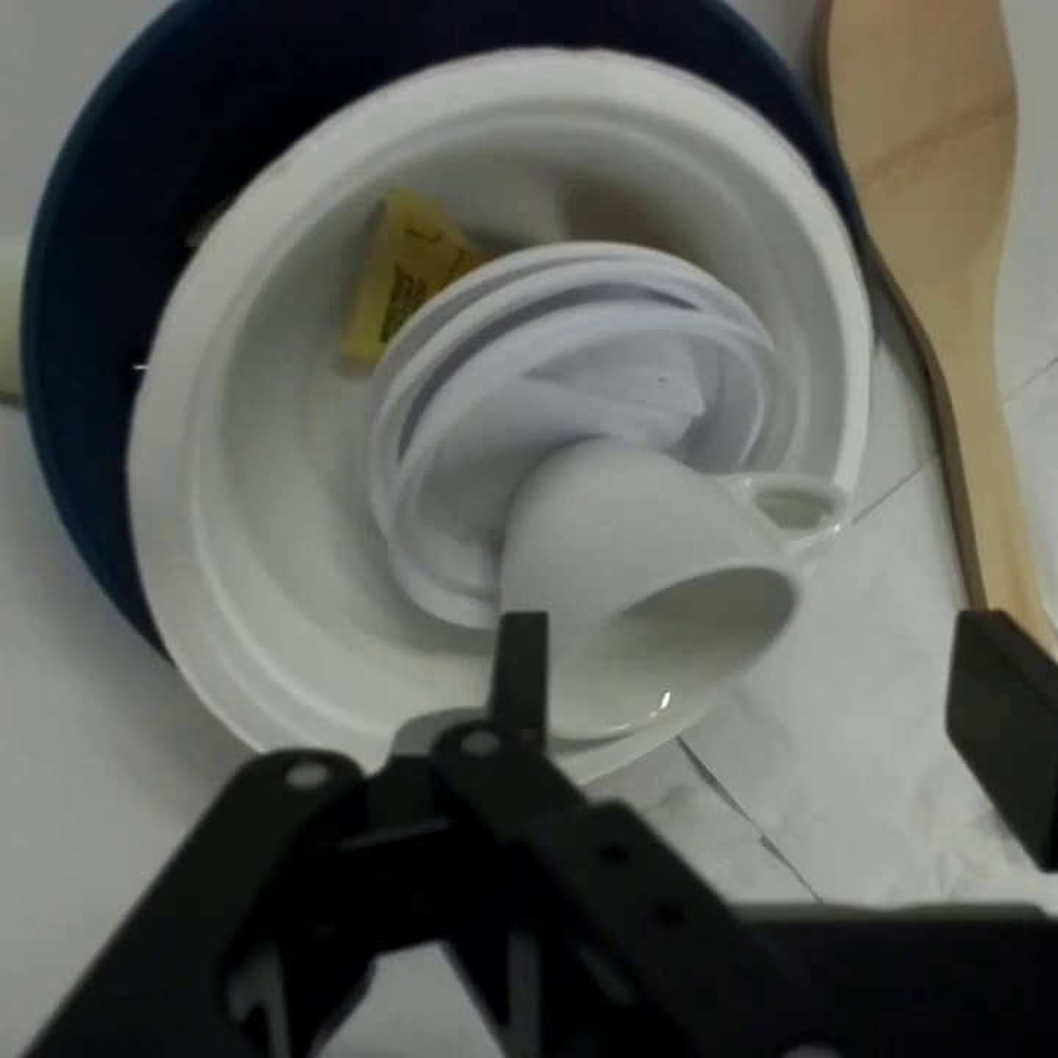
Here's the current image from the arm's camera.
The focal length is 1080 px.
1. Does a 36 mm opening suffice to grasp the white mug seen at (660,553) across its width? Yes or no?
no
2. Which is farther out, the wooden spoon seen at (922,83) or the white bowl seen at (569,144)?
wooden spoon
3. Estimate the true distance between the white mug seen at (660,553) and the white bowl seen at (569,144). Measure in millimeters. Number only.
77
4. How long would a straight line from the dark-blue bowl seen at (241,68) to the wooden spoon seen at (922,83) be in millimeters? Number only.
173
